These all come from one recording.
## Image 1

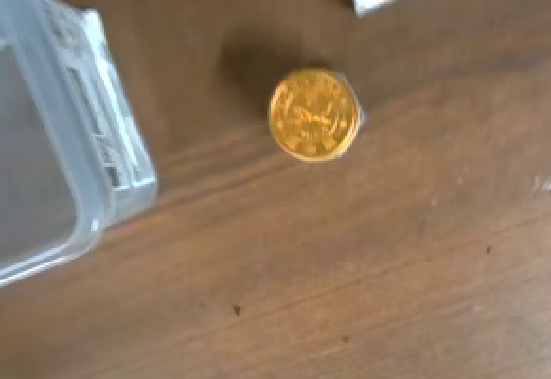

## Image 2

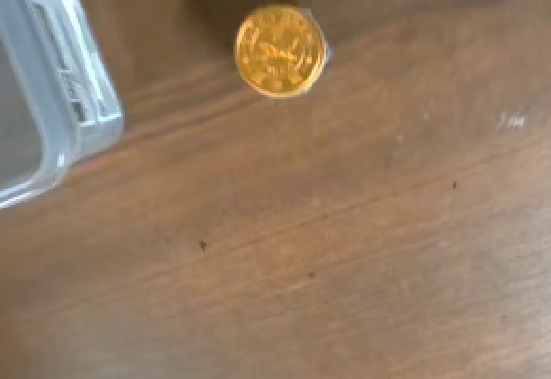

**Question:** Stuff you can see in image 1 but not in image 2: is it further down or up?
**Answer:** Up.

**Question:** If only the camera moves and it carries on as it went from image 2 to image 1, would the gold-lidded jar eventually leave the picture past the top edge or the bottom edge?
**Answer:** The bottom edge.

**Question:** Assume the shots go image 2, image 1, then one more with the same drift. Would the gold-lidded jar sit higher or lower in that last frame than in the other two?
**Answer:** Lower.

